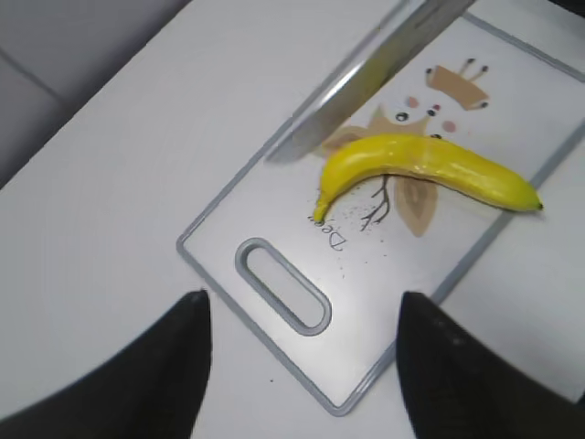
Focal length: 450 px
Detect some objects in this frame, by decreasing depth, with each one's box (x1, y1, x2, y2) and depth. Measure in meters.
- white cutting board: [179, 18, 585, 414], 0.411 m
- yellow banana: [314, 134, 543, 222], 0.371 m

